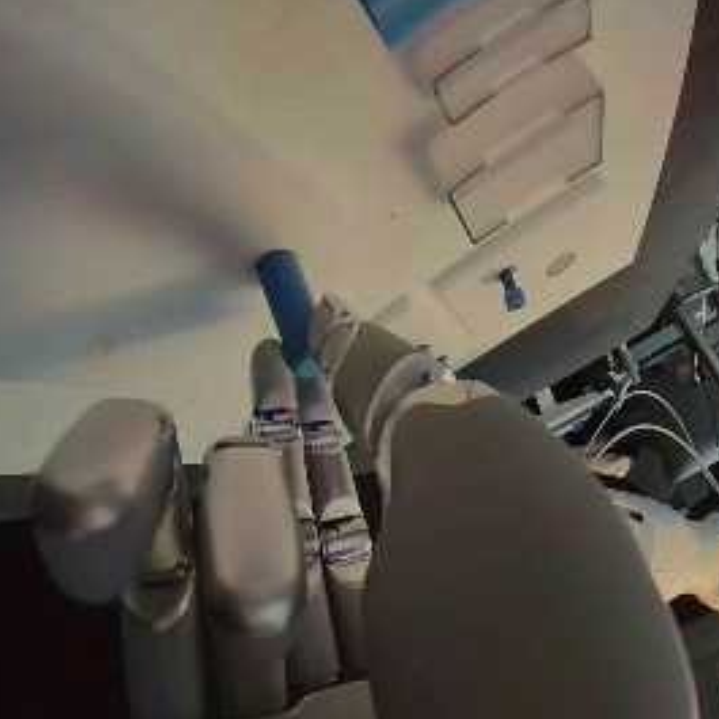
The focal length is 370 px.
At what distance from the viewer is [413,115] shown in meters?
0.12

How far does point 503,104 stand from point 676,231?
0.990ft

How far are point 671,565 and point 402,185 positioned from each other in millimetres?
413

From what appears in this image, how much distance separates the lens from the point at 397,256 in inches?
7.27

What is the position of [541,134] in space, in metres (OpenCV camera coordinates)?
(0.064, -0.071, 0.120)

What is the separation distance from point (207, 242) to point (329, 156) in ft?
0.17

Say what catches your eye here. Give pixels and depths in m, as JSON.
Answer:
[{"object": "peg", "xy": [283, 302], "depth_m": 0.134}, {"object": "board", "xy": [115, 169], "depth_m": 0.094}]

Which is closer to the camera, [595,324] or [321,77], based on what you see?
[321,77]

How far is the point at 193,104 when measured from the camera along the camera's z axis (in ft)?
0.30

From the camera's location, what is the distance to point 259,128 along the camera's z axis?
0.11m

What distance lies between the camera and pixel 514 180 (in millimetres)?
137

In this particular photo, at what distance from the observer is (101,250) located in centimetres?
11.0

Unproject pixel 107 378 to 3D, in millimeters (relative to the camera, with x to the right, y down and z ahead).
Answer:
(-125, 2, 160)

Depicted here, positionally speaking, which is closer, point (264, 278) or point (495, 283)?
point (264, 278)

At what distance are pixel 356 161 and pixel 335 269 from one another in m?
0.05

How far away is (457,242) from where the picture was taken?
7.53 inches

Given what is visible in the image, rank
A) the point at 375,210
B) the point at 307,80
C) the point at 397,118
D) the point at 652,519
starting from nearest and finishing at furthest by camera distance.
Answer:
1. the point at 307,80
2. the point at 397,118
3. the point at 375,210
4. the point at 652,519

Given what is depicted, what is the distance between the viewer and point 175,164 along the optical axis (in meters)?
0.10
